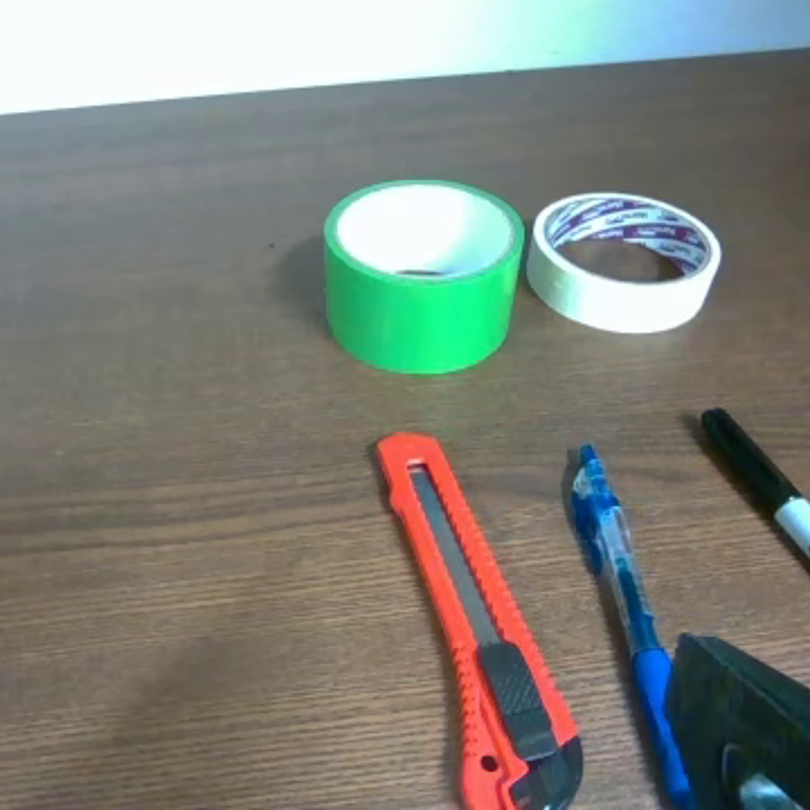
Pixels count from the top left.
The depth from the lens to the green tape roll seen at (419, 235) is 15 in.
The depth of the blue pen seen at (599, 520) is 10 in.
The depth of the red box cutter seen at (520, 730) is 8 in.
